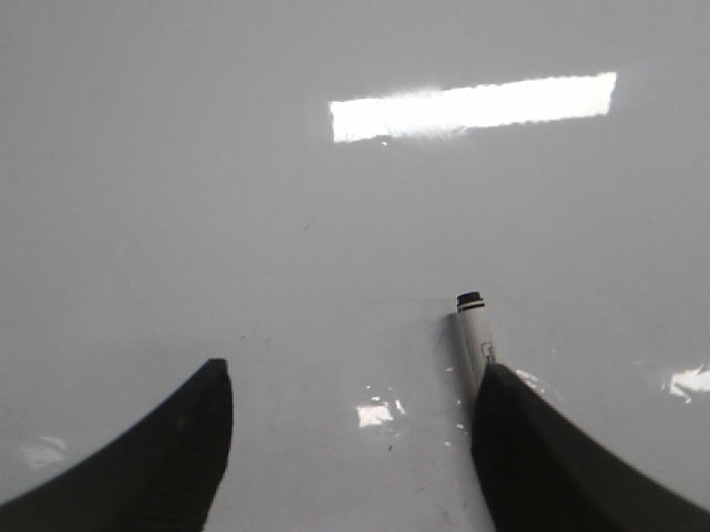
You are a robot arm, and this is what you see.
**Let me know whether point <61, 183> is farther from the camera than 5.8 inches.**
yes

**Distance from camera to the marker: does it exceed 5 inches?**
yes

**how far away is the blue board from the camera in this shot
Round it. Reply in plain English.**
I can't spot any blue board.

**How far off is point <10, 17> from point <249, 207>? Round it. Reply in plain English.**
Taking depth into account, point <249, 207> and point <10, 17> are 8 inches apart.

